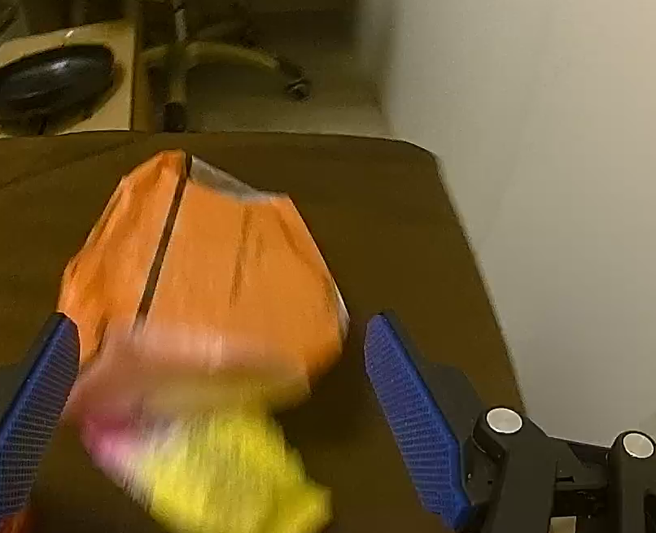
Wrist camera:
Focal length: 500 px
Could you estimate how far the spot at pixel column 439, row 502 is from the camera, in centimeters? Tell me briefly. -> 7.9 cm, roughly.
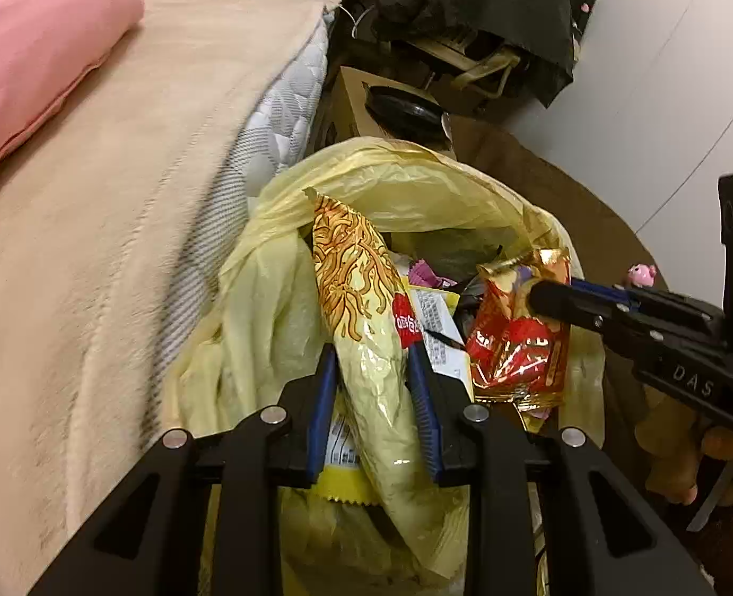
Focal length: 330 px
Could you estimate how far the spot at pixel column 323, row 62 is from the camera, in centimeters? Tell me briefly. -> 32.4 cm, roughly.
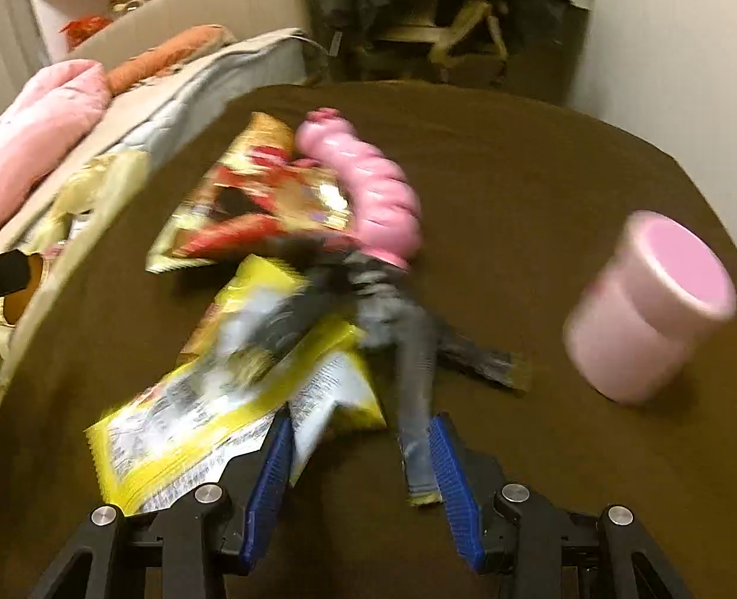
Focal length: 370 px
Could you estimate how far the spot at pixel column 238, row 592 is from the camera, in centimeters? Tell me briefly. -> 9.1 cm, roughly.
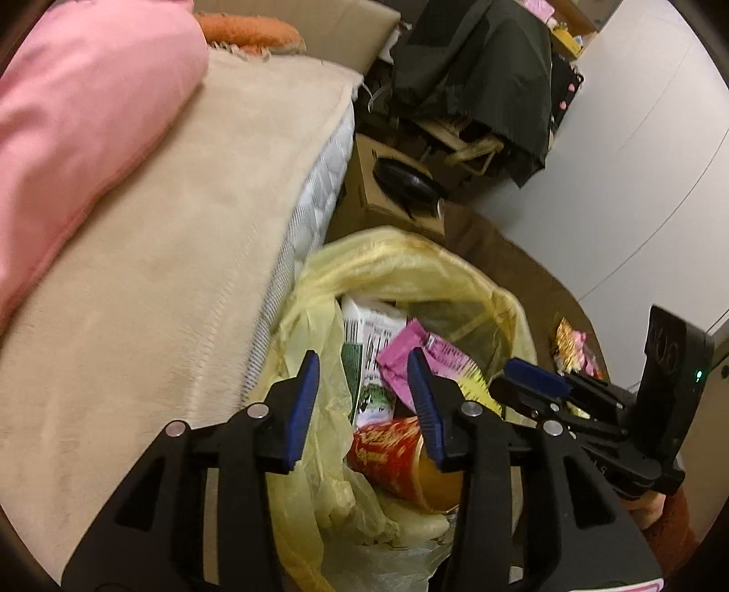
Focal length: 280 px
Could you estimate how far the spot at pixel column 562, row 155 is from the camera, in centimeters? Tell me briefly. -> 96.8 cm, roughly.
